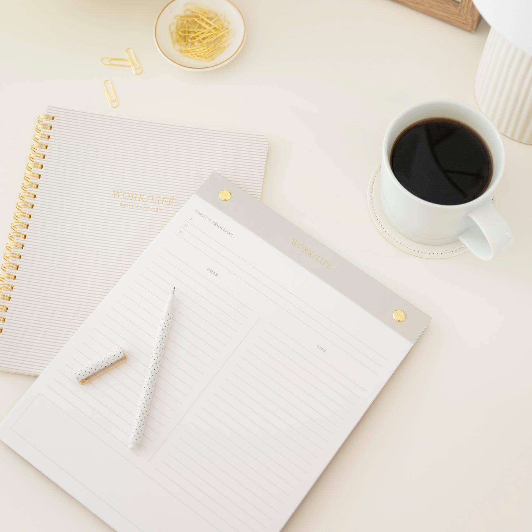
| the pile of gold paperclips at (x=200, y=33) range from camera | 73.0 cm |
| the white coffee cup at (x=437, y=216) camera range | 61.1 cm |
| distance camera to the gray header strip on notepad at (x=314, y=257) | 66.3 cm |
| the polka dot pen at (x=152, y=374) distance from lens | 63.5 cm |
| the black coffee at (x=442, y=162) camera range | 62.7 cm |
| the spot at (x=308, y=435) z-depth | 62.5 cm |
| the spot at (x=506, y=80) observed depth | 65.5 cm |
